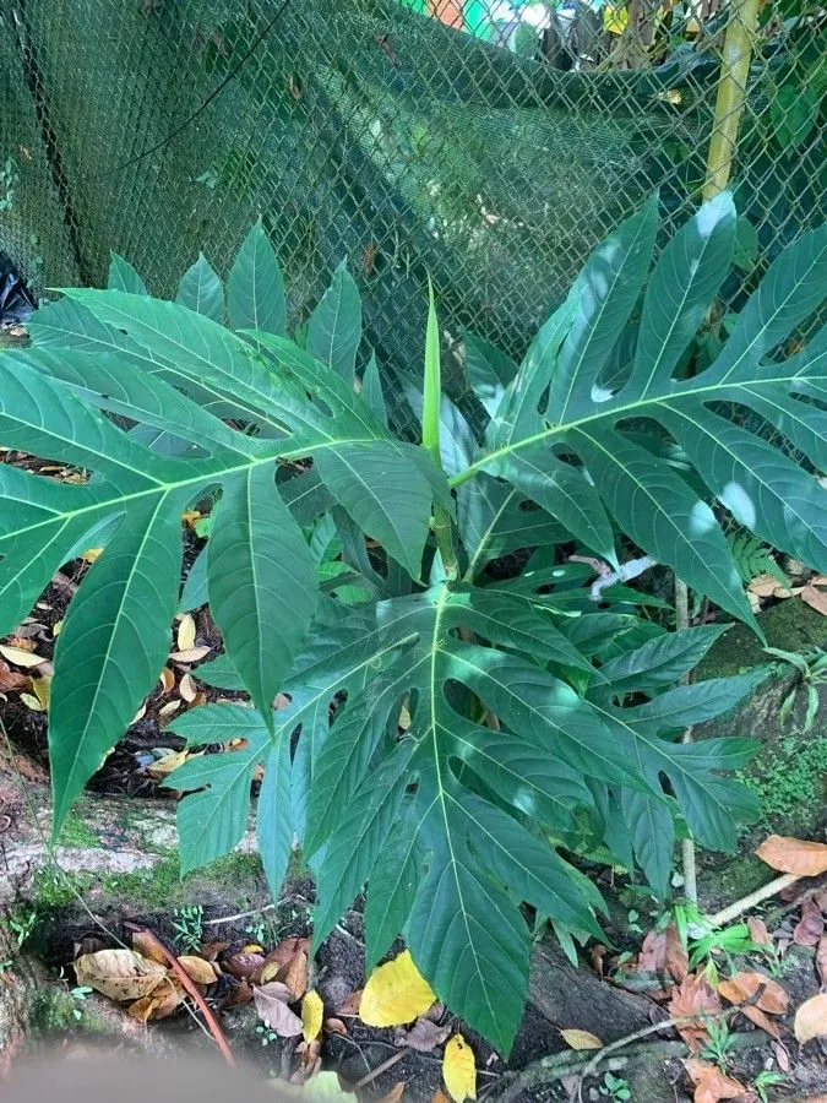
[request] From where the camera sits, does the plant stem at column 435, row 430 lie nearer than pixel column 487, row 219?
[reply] Yes
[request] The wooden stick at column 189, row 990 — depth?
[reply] 1.4 m
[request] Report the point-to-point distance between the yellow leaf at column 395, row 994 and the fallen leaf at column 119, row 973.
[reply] 0.4 m
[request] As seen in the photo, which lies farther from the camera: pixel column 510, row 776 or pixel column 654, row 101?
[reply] Pixel column 654, row 101
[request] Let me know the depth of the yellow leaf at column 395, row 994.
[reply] 1.3 m
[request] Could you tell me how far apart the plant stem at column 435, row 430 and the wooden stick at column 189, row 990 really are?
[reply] 0.8 m
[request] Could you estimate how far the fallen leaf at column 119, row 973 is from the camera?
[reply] 1.4 m
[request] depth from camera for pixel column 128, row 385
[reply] 0.9 m
